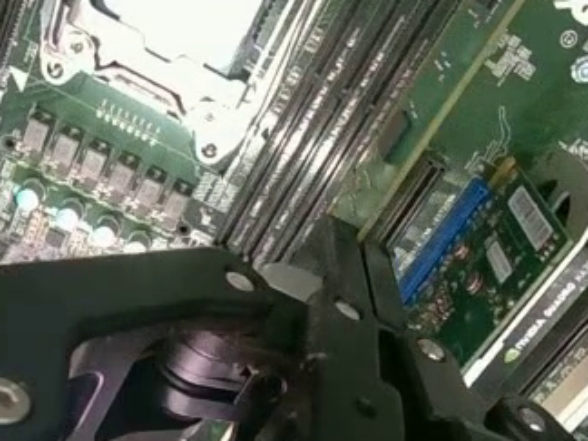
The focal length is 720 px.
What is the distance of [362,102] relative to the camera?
239 millimetres

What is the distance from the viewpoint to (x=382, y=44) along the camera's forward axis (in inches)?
9.11

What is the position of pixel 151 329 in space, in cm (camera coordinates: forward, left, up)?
(10.2, 2.0, -1.6)

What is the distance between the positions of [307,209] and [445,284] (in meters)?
0.055

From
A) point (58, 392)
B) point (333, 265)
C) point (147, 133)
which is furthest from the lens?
point (147, 133)

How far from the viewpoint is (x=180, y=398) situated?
0.112m

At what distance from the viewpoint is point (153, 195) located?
0.253 m

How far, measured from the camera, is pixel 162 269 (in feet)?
0.368

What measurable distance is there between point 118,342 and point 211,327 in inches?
0.90

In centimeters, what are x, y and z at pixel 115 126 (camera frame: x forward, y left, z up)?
(24.8, 6.0, 3.2)

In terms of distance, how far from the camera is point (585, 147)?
0.244 metres

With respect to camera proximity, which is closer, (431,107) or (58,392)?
(58,392)

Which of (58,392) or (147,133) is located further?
(147,133)

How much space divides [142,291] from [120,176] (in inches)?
6.03

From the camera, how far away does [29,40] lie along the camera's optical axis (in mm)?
238

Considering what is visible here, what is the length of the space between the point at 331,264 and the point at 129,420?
60 mm

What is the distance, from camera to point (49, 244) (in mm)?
267

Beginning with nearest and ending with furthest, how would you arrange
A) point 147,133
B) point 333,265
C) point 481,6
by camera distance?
point 333,265, point 481,6, point 147,133

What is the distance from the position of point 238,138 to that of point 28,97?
0.072 metres

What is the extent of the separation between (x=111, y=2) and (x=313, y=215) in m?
0.094

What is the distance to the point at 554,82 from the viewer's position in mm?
236

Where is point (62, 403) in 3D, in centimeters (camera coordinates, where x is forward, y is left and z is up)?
(7.5, 2.5, -1.9)
